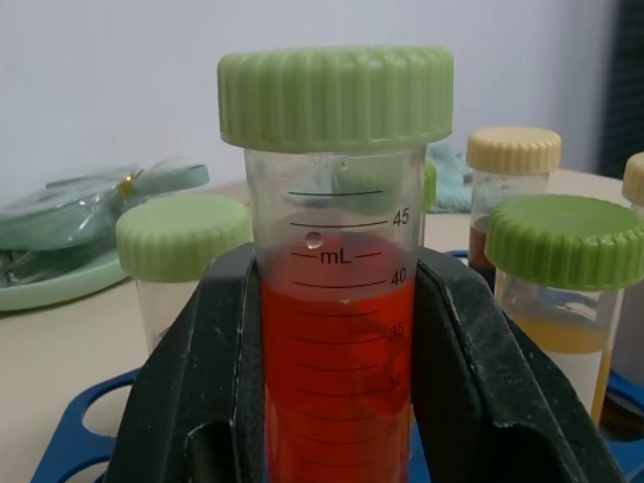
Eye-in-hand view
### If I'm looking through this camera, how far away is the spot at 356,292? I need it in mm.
Roughly 77 mm.

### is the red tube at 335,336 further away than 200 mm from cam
No

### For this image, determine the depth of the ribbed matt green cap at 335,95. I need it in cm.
Depth: 6.4 cm.

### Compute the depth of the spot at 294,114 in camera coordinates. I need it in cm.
Somewhere near 6.6 cm.

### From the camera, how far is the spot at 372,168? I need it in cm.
That's 7.2 cm.

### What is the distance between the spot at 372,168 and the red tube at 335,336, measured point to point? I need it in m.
It comes to 0.026 m.

